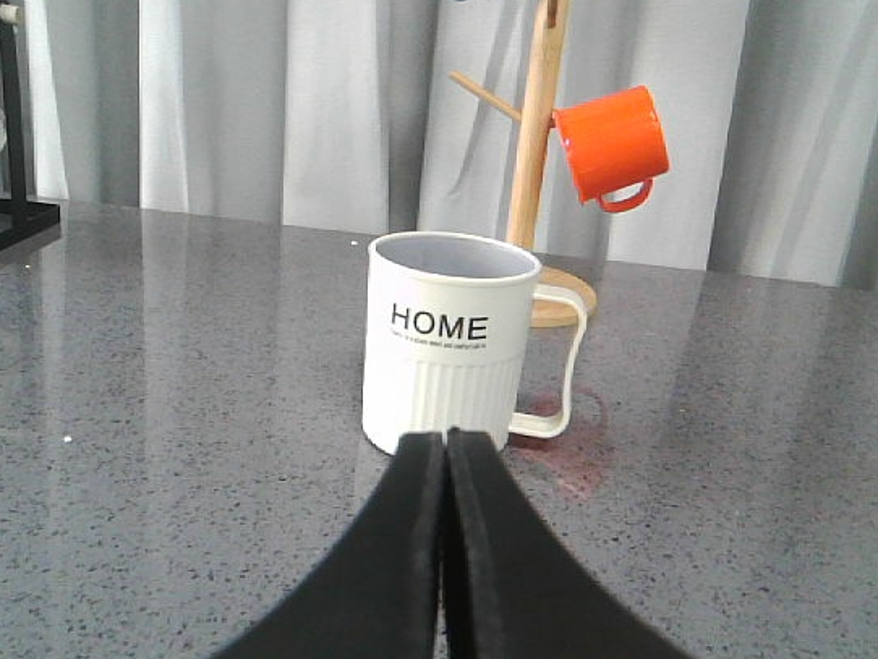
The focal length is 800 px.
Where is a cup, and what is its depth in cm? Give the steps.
Position in the image: (614, 144)
Edges: (571, 166), (662, 137)
Size in the image = sqrt((662 - 571)**2 + (166 - 137)**2) = 96 px
Physical size ~ 6.7 cm
Depth = focal length * physical size / size in the image = 800 * 6.7 / 96 = 55.8 cm
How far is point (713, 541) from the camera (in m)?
0.347
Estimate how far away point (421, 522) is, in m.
0.086
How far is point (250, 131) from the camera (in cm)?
78.1
